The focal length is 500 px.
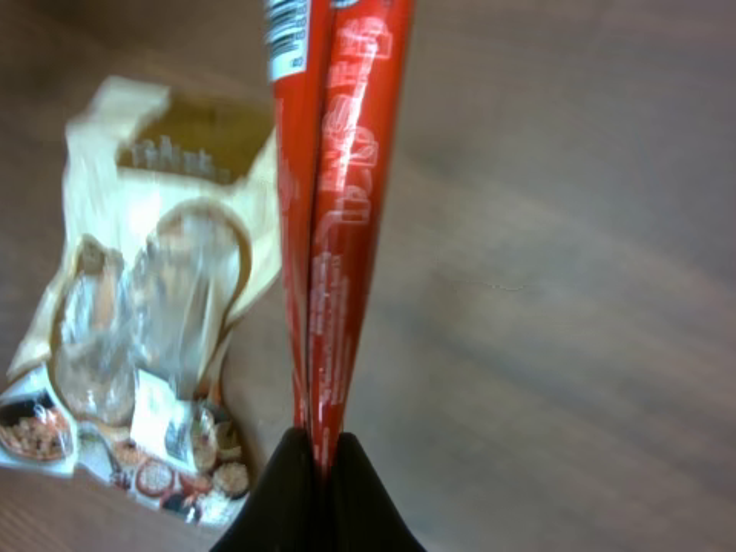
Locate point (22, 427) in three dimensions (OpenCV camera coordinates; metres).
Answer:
(-0.180, 0.079, 0.243)

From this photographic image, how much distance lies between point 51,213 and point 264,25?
0.172 metres

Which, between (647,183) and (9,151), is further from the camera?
(9,151)

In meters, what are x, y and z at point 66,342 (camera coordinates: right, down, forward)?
(-0.160, 0.035, 0.250)

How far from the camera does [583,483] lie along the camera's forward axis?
0.764 ft

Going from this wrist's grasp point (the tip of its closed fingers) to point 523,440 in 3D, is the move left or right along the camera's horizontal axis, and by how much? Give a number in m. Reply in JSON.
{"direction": "right", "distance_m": 0.080}

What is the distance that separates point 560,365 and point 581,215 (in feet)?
0.231

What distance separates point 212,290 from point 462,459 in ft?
0.487

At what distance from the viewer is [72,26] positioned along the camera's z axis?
0.966 ft

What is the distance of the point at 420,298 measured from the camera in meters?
0.250

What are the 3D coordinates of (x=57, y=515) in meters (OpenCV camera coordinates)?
(-0.183, 0.142, 0.277)

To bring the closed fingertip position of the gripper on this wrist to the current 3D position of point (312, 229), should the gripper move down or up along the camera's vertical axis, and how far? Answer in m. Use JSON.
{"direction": "up", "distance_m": 0.042}

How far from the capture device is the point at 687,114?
0.235 meters

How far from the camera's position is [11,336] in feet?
0.950

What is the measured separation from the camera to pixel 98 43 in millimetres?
291

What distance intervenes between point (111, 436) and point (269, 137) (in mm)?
175

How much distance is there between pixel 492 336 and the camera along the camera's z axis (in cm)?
24.3

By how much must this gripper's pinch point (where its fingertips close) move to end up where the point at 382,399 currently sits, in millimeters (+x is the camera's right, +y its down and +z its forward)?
(15, 27, 155)

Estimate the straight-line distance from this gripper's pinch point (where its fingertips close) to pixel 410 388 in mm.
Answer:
158

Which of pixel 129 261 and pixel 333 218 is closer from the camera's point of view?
pixel 333 218

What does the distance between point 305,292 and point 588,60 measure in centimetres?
22.2

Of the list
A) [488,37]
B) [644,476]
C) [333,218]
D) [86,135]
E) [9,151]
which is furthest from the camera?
[9,151]

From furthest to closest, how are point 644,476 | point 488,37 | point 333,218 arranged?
point 488,37 > point 644,476 > point 333,218

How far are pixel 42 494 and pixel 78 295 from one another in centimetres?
13.0

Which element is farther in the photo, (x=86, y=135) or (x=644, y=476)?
(x=86, y=135)

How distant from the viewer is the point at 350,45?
0.082 metres

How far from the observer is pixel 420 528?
24.3 centimetres
